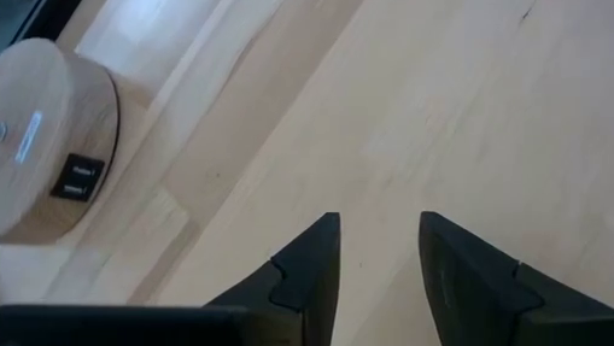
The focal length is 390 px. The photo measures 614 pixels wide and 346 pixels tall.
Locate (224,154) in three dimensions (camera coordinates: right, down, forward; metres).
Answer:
(-0.045, -0.010, 0.218)

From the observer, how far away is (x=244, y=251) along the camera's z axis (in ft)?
0.650

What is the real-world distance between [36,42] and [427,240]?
303mm

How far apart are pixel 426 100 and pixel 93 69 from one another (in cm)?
22.3

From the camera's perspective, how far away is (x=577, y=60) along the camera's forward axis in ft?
0.471

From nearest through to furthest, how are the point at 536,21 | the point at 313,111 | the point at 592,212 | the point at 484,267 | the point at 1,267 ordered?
the point at 484,267 < the point at 592,212 < the point at 536,21 < the point at 313,111 < the point at 1,267

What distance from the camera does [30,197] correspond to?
0.810 feet

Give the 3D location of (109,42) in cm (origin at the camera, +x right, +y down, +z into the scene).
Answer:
(-14.5, -9.6, 29.3)

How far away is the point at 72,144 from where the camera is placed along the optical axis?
246mm

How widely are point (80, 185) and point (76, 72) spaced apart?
0.072m

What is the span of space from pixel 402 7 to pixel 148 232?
18.5 centimetres

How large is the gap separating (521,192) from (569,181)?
0.017 m

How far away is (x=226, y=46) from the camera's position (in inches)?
9.28

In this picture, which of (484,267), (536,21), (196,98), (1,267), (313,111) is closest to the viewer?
(484,267)

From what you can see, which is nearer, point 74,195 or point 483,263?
point 483,263

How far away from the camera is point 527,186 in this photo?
0.470ft

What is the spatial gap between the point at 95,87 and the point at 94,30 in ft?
0.246

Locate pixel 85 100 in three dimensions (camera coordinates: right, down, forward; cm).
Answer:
(-13.9, -4.6, 25.2)

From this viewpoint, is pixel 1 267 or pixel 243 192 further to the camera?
pixel 1 267

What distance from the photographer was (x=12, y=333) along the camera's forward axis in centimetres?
3.7

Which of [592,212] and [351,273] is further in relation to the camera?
[351,273]

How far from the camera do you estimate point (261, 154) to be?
20.6cm

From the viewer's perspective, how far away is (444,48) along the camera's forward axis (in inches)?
6.70
